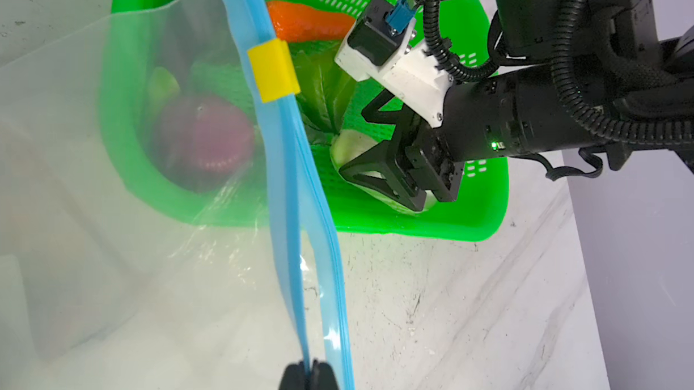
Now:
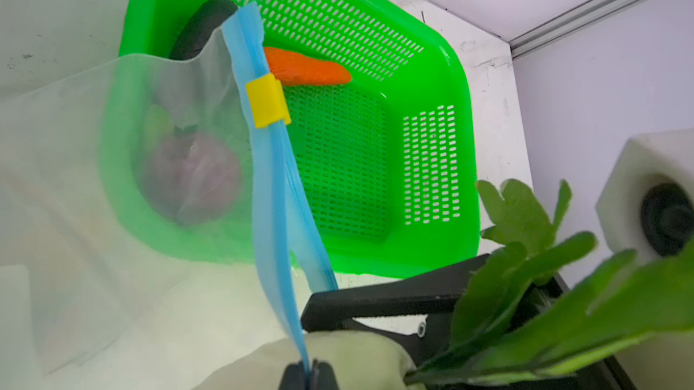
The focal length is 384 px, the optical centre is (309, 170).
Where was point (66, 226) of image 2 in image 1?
[76, 199]
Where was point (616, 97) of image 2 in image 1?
hidden
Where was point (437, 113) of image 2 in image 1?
hidden
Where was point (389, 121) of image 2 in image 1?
hidden
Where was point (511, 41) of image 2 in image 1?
out of view
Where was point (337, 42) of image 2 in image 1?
out of view
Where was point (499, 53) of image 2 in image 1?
out of view
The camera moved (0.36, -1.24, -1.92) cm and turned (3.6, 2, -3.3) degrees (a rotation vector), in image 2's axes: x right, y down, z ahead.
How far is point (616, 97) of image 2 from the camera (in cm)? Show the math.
Match in image 1: hidden, so can't triangulate
Estimated depth ≈ 67.0 cm
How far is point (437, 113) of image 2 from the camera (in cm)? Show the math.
Match in image 1: hidden, so can't triangulate
Estimated depth ≈ 47.3 cm
